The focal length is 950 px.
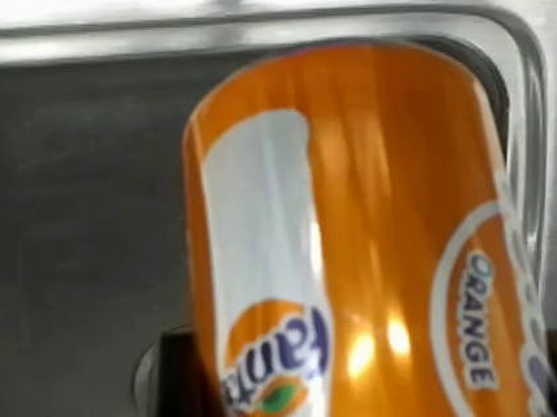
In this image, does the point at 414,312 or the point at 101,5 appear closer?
the point at 414,312

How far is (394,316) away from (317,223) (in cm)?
1.8

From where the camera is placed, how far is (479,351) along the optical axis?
0.136 m

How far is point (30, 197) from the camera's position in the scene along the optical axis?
2.183 ft

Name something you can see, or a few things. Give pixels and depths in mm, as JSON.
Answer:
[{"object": "can", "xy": [350, 213], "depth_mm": 143}]

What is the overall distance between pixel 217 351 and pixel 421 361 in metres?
0.033

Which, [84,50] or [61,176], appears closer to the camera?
[84,50]

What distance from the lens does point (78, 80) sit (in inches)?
25.29

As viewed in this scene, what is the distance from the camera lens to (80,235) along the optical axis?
2.234 feet

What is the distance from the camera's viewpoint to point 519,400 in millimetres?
136

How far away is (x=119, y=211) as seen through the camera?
68.0 cm

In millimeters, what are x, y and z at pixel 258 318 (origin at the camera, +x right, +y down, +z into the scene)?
(-3, 17, 143)

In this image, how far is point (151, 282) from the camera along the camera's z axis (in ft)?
2.308

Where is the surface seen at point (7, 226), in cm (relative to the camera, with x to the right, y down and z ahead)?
(-19.5, 1.2, 66.8)

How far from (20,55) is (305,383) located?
421mm

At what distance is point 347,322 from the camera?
0.136 m

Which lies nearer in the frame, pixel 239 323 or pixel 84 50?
pixel 239 323

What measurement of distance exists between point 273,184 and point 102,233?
0.550 m
